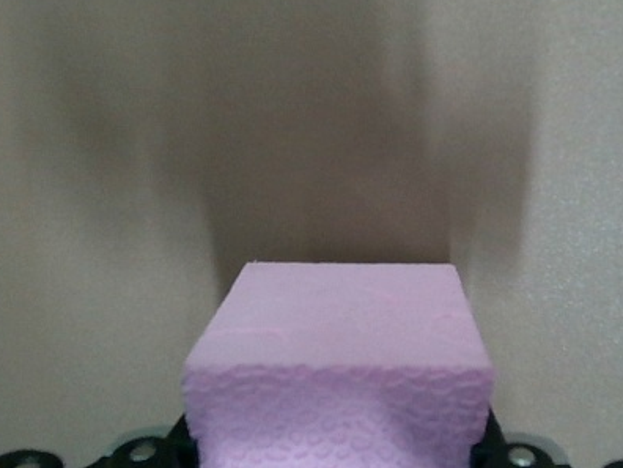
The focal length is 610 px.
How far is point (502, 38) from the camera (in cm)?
15.8
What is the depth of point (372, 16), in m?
0.161
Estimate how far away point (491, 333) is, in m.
0.180
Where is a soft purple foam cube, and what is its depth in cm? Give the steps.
Position in the image: (337, 382)
Opposite edges: (186, 411), (486, 411)
Apparent span = 486 - 186 = 300 px
Actual span: about 5.8 cm
Depth = focal length * actual span / apparent span = 610 * 5.8 / 300 = 11.8 cm
